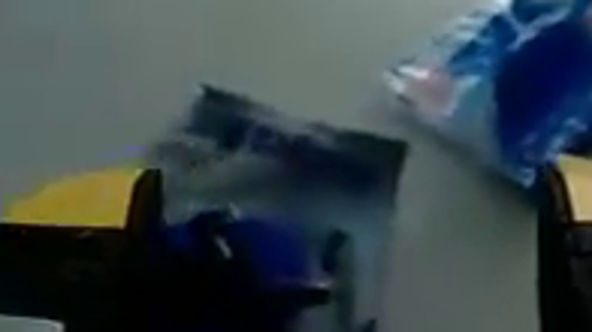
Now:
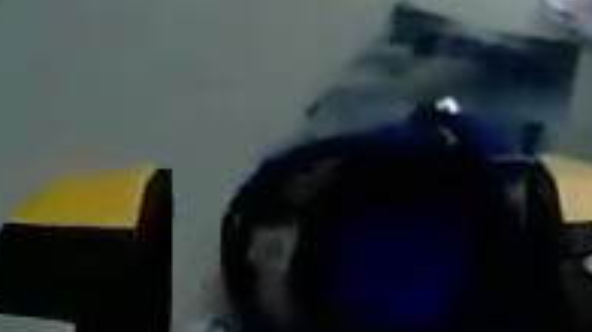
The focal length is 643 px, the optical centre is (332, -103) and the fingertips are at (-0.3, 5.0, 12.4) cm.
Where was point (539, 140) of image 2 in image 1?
[342, 251]
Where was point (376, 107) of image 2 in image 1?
[171, 202]
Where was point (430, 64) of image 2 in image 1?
[230, 159]
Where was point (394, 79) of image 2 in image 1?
[190, 174]
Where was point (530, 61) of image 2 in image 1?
[345, 158]
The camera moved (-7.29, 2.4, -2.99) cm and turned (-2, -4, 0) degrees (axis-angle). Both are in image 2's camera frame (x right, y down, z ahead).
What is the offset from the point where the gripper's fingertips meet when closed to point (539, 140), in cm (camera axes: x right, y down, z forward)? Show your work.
Match in image 1: (342, 251)
Lens distortion: too large to triangulate
Depth ≈ 26.8 cm
Right of the camera ≈ 9.4 cm
Down from the camera ≈ 11.1 cm
Offset = (right, down, depth) − fingertips = (9.4, 11.1, 26.8) − (-0.3, 5.0, 12.4) = (9.7, 6.1, 14.4) cm
Between the fingers? no
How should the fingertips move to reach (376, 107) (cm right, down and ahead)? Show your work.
Match in image 1: (171, 202)
Lens distortion: too large to triangulate
Depth ≈ 28.2 cm
Right of the camera ≈ 2.0 cm
Down from the camera ≈ 9.6 cm
Offset = (right, down, depth) − fingertips = (2.0, 9.6, 28.2) − (-0.3, 5.0, 12.4) = (2.3, 4.6, 15.8) cm
Between the fingers? no
